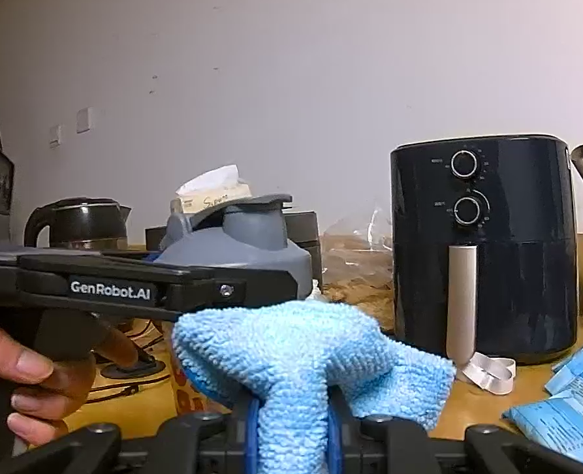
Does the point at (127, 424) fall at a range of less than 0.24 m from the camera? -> no
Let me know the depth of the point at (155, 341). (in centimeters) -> 76.9 cm
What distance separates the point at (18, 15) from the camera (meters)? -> 2.095 m
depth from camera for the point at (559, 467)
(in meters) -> 0.066 m
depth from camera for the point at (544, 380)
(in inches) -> 19.5 in
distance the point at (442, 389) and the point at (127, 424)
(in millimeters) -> 418 mm
